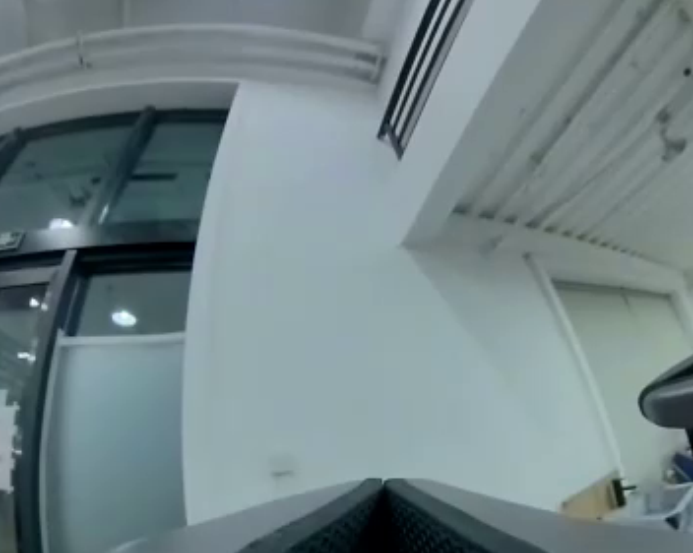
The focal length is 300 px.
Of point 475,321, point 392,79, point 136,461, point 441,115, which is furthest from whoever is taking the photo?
point 392,79

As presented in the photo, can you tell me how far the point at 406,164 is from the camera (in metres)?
1.78

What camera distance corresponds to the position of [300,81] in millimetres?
3005

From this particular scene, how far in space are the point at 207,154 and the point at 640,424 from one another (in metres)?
4.46

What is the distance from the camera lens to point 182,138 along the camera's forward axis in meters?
2.66

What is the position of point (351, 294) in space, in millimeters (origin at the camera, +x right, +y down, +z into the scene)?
(24, 88, 1517)

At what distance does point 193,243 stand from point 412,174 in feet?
4.48

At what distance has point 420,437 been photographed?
3.755ft

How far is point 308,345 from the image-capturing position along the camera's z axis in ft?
4.25

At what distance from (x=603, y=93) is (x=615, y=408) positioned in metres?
2.24

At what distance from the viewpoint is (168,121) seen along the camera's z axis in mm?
2783

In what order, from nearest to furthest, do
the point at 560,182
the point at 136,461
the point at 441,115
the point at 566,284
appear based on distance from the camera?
the point at 136,461 < the point at 441,115 < the point at 560,182 < the point at 566,284

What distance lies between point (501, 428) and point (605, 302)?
234.5 cm

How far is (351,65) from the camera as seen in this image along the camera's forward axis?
3.02 metres

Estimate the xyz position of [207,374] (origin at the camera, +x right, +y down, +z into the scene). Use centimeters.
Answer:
(-57.1, 38.1, 111.7)

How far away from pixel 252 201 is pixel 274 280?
22.81 inches

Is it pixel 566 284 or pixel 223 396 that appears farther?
pixel 566 284

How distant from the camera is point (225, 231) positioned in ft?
5.18

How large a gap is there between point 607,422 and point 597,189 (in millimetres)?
1754

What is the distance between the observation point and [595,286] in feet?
8.49

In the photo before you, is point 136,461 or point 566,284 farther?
point 566,284

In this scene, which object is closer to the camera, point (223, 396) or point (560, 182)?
point (223, 396)

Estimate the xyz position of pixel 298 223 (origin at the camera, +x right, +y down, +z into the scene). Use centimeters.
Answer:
(-27.5, -30.7, 172.8)
